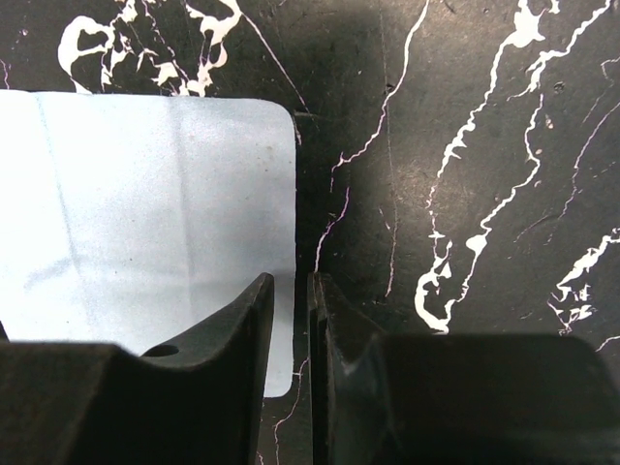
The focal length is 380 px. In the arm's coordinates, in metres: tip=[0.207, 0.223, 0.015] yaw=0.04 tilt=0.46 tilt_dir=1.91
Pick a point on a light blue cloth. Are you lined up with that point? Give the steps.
Light blue cloth: at (144, 214)
Going straight down, the gripper lands at: (291, 275)
Gap right in the picture ~ -0.056 m
Gap up in the picture ~ 0.023 m
Picture right, in the arm's axes = (cos(yaw), sin(yaw)) = (cos(0.04), sin(0.04)) = (0.999, 0.040)
Picture up, in the arm's axes = (-sin(yaw), cos(yaw)) = (-0.040, 0.999)
Move = gap right * picture right + gap up * picture up = -0.056 * (0.999, 0.040) + 0.023 * (-0.040, 0.999) = (-0.057, 0.021) m
Target = tip + move = (0.207, 0.223) + (-0.057, 0.021) = (0.150, 0.244) m
Length of the move = sqrt((-0.057)**2 + 0.021**2) = 0.061 m
Lined up (within 0.02 m)? 0.061 >= 0.02, so no
